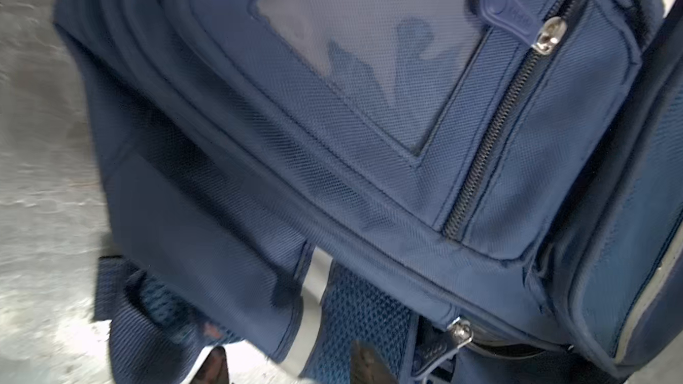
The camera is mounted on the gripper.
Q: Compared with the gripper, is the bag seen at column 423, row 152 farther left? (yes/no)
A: No
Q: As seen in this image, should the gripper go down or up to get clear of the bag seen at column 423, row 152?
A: down
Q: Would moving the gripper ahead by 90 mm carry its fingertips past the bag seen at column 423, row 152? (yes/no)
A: Yes
